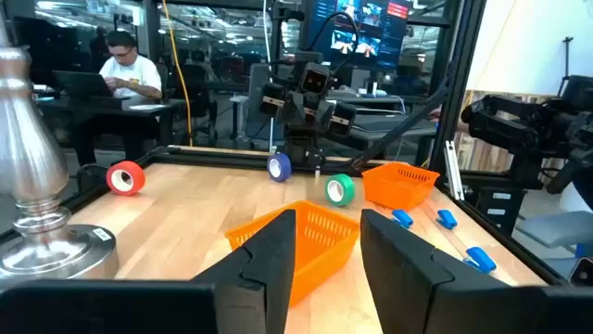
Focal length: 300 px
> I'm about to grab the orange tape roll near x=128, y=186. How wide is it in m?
0.070 m
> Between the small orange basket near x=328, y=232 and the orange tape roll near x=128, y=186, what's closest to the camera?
the small orange basket
